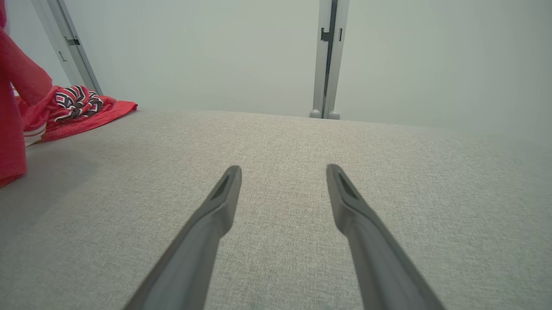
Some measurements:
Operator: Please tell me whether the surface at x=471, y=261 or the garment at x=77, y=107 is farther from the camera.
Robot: The garment at x=77, y=107 is further.
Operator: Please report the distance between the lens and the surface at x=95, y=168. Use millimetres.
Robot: Looks like 291 millimetres.
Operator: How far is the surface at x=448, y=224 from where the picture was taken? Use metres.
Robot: Somewhere near 0.205 metres.
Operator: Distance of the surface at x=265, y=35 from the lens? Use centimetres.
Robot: I'd estimate 69.5 centimetres.
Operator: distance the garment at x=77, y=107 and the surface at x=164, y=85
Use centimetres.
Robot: It's about 53.7 centimetres.
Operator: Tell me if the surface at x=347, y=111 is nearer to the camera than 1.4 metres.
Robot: Yep
